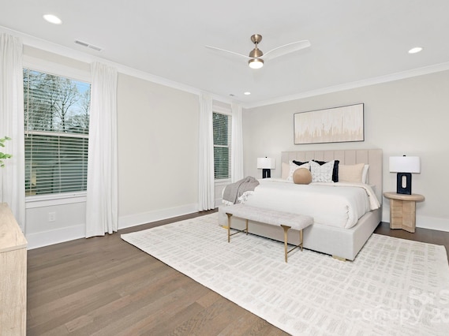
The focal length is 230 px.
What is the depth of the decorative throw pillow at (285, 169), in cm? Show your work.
Edge pixels: (285, 162), (285, 179)
Real span: about 36.5 cm
Span in the image = 179 - 162 = 17 px
Depth = focal length * real span / span in the image = 230 * 36.5 / 17 = 493.8 cm
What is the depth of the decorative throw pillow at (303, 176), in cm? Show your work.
Edge pixels: (292, 176), (311, 176)
Real span: about 32.6 cm
Span in the image = 311 - 292 = 19 px
Depth = focal length * real span / span in the image = 230 * 32.6 / 19 = 394.6 cm
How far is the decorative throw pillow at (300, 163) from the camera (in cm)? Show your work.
Edge pixels: (292, 161), (308, 163)
Real span: about 35.1 cm
Span in the image = sqrt((308 - 292)^2 + (163 - 161)^2) = 16 px
Depth = focal length * real span / span in the image = 230 * 35.1 / 16 = 504.6 cm
